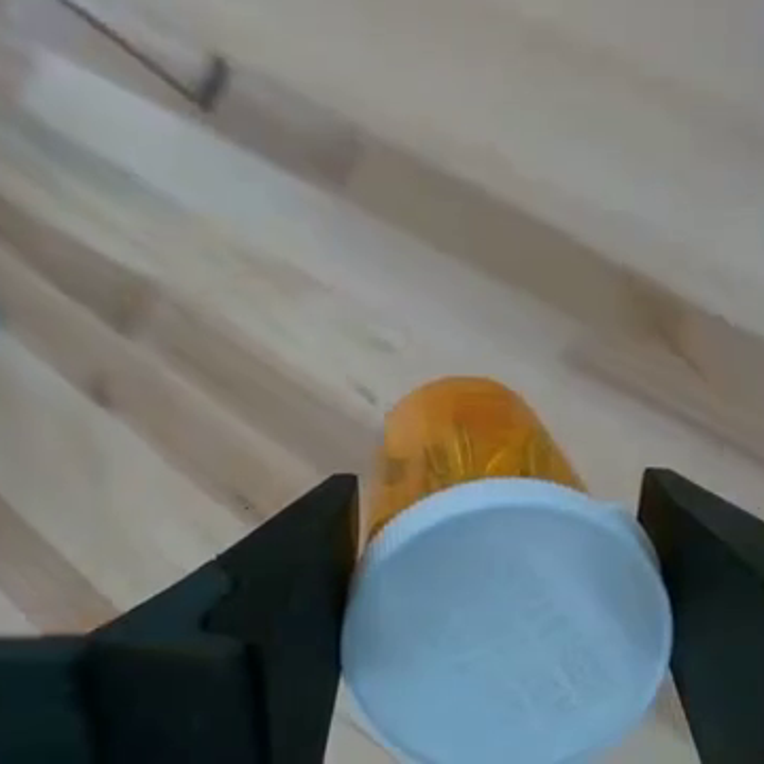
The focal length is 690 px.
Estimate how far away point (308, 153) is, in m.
0.373
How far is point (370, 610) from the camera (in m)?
0.082
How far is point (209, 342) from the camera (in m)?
0.385
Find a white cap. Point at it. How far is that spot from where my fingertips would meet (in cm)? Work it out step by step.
Where the fingertips would meet: at (490, 501), depth ≈ 10.9 cm
White cap: at (510, 618), depth ≈ 8.2 cm
Ahead = object depth − fingertip depth = 8.2 − 10.9 = -2.7 cm
Right of the fingertips ≈ 0.0 cm
Down from the fingertips ≈ 0.9 cm
Straight-line distance = √(ahead² + right² + down²) = √((-2.7)² + 0.0² + 0.9²) = 2.8 cm
